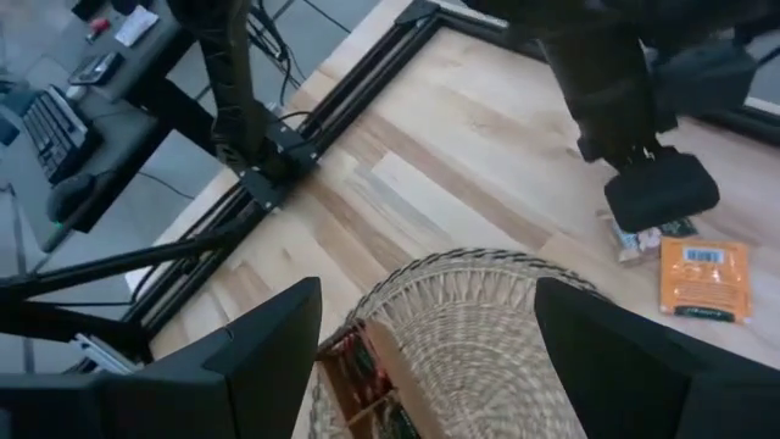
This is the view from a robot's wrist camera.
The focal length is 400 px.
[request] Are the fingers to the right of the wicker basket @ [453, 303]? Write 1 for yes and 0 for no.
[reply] 0
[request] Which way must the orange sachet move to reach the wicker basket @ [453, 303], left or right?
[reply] left
